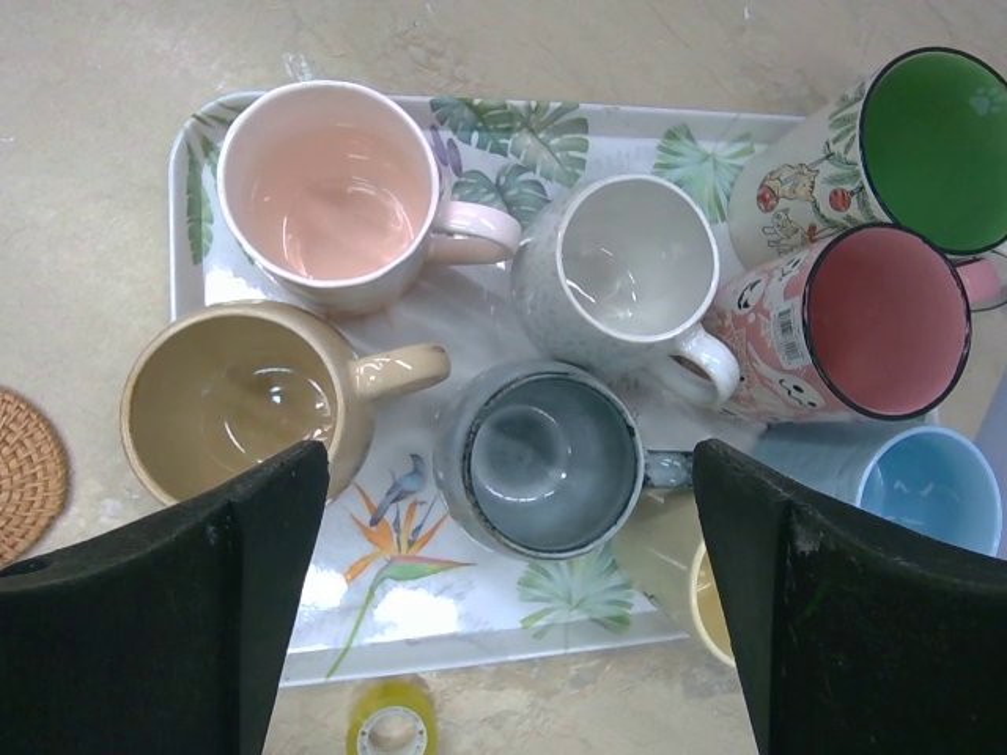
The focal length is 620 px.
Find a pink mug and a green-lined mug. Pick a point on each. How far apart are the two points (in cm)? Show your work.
Pink mug: pixel (847, 329), depth ~ 32.7 cm
Green-lined mug: pixel (907, 150), depth ~ 34.1 cm
Gap across the image ~ 11.0 cm
Depth gap = 34.1 - 32.7 = 1.4 cm
Distance = sqrt(gap across the image**2 + depth gap**2) = sqrt(11.0**2 + 1.4**2) = 11.1 cm
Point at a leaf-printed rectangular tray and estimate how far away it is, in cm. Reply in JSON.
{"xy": [403, 596], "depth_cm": 33.4}
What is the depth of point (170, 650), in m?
0.082
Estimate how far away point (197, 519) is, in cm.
9.5
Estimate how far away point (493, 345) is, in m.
0.348
